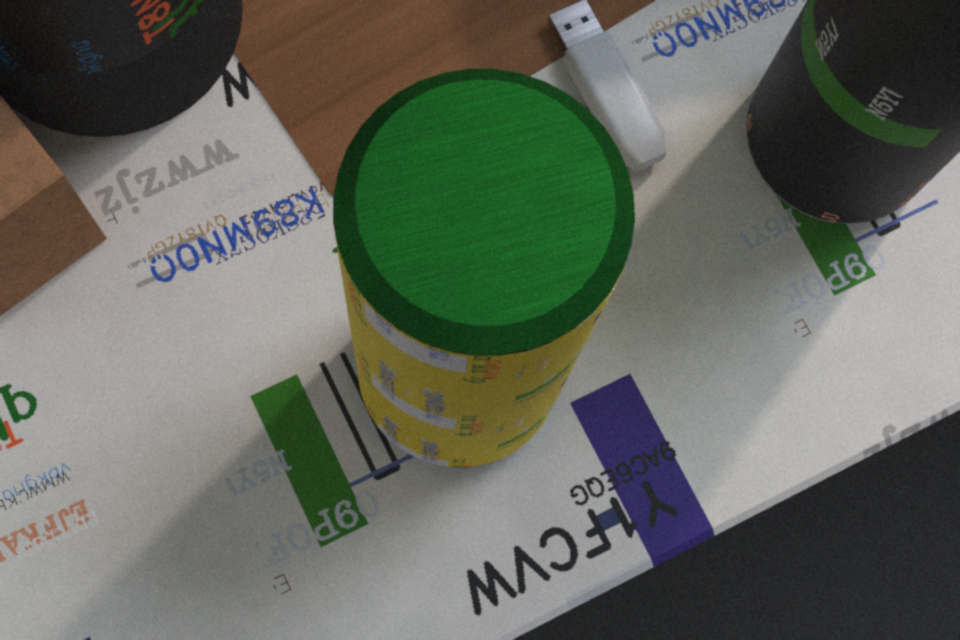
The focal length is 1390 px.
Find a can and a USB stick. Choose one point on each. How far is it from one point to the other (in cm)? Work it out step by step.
Can: pixel (476, 257), depth ≈ 23.6 cm
USB stick: pixel (609, 85), depth ≈ 38.0 cm
Gap across the image ≈ 6.5 cm
Depth gap = 38.0 − 23.6 = 14.4 cm
Total distance = √(gap across the image² + depth gap²) = √(6.5² + 14.4²) = 15.8 cm
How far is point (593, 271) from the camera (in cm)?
23.6
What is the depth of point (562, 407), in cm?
36.7
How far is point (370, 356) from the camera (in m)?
0.281
